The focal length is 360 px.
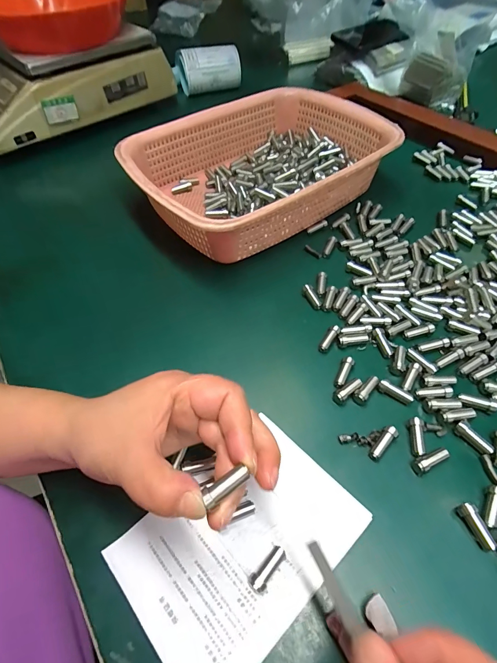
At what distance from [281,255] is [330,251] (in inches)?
2.13

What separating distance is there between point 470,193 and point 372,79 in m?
0.350

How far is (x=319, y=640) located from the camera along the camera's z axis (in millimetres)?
198

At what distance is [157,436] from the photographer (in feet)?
0.613

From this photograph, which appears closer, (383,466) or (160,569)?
(160,569)

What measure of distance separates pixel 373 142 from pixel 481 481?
0.394m

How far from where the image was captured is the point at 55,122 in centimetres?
53.8

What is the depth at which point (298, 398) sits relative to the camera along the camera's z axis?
0.300 metres

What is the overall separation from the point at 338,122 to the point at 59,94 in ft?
1.368

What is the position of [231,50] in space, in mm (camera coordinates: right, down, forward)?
(-30, -505, 638)

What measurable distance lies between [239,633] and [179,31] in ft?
3.947

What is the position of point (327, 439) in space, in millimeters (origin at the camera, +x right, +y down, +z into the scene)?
(61, 83, 274)

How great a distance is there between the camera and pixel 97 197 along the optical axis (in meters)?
0.595

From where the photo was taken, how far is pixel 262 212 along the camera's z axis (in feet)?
1.066

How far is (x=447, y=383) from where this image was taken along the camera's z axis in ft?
0.940

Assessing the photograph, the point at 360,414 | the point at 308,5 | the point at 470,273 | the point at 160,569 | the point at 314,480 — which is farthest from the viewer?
the point at 308,5

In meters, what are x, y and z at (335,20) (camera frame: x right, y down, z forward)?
(0.182, -0.654, 0.748)

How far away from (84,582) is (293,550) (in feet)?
0.421

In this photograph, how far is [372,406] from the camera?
11.23 inches

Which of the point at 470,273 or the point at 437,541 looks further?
the point at 470,273

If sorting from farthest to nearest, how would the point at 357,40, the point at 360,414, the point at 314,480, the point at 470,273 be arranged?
the point at 357,40, the point at 470,273, the point at 360,414, the point at 314,480

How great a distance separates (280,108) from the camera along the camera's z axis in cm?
50.8

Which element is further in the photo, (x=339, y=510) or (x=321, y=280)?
(x=321, y=280)
